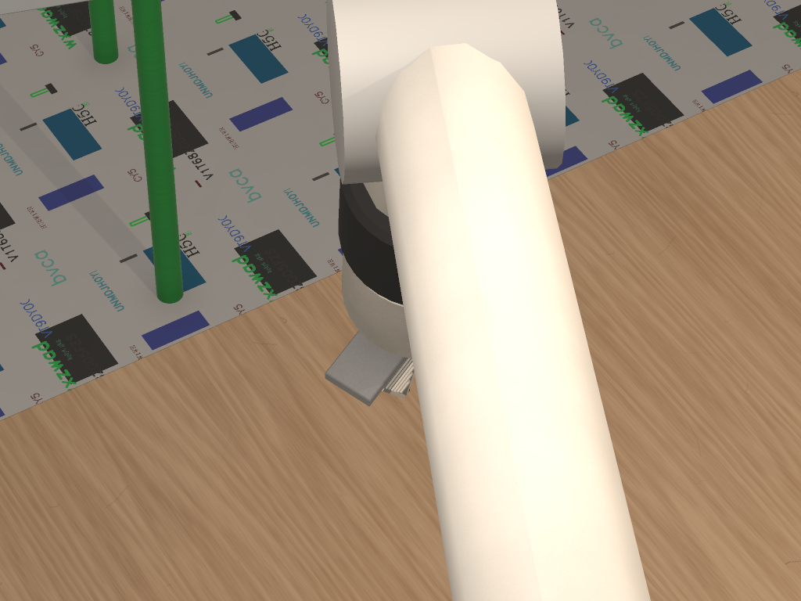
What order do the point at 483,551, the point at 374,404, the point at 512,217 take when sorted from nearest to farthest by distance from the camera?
the point at 483,551, the point at 512,217, the point at 374,404

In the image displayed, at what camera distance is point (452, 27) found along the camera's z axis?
43.04 inches

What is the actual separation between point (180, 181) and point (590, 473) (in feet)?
7.774

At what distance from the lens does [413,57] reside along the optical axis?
1.089 meters

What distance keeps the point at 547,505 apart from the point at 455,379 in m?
0.075

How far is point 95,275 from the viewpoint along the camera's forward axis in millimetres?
3149

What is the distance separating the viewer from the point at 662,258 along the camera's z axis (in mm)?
1876

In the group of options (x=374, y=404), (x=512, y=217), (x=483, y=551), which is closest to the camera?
(x=483, y=551)

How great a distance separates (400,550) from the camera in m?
1.718

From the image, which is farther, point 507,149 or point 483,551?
point 507,149

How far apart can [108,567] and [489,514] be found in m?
0.849

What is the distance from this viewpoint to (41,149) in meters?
3.279

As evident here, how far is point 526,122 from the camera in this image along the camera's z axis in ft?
3.515

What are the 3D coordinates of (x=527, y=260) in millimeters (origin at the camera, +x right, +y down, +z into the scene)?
(42, -13, 986)

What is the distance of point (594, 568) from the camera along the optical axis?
33.97 inches

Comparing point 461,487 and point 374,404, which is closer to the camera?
point 461,487

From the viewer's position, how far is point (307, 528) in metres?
1.729

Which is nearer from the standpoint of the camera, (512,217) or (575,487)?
(575,487)

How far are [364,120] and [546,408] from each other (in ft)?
0.678

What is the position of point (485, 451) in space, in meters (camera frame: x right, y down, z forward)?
(0.026, 0.046, 0.910)

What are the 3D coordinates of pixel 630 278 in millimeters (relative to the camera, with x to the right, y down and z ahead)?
(143, -13, 1864)

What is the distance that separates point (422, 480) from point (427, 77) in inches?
27.62

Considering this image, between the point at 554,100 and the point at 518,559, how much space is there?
0.273 metres
